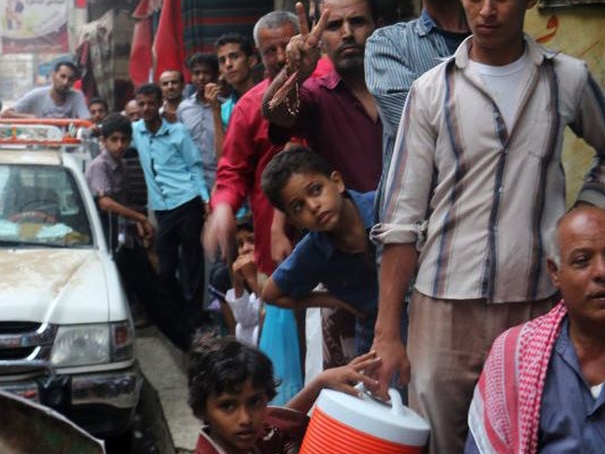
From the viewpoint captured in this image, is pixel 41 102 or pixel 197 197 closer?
pixel 197 197

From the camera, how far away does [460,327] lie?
3295 millimetres

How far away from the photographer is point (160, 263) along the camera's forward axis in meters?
8.75

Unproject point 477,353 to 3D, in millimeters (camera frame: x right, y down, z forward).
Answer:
(487, 353, 3312)

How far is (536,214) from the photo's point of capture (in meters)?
3.26

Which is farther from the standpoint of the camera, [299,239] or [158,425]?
[158,425]

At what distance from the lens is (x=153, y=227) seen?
30.5 ft

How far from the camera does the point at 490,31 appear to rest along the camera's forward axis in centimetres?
321

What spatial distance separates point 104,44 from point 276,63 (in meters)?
15.8

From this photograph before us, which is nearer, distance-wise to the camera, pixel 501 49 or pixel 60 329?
pixel 501 49

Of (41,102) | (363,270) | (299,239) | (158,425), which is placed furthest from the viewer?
(41,102)

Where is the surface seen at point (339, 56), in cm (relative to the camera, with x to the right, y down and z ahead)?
(13, -61, 429)

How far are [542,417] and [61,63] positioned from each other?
923 centimetres

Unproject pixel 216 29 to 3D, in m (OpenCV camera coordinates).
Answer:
(-0.82, -1.89, 11.50)

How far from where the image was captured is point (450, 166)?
3.28 m

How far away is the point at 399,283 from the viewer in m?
3.33

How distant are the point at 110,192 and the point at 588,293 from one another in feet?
22.5

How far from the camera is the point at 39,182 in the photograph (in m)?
7.10

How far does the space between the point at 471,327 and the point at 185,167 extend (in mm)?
5547

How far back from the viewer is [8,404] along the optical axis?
4399 mm

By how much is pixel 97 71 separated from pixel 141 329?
43.0 feet

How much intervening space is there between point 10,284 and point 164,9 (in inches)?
247

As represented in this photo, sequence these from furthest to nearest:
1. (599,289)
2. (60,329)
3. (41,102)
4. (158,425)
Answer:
(41,102)
(158,425)
(60,329)
(599,289)
